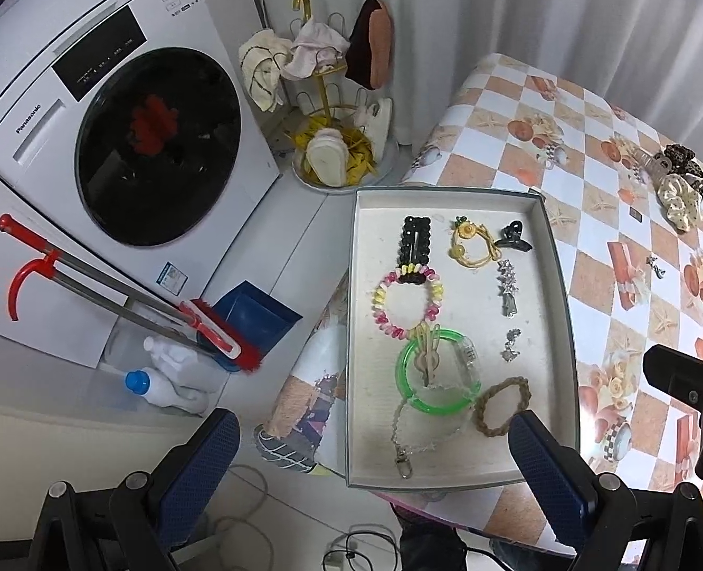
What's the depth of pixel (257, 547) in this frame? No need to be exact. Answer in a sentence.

I'd say 68 centimeters.

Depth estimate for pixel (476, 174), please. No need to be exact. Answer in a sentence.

It's about 38 centimeters away.

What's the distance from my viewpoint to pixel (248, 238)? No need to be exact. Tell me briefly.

Estimated at 108 centimeters.

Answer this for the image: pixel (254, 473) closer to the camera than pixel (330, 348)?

no

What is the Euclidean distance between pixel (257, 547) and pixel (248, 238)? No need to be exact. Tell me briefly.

Around 99 centimeters.

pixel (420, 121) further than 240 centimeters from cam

no

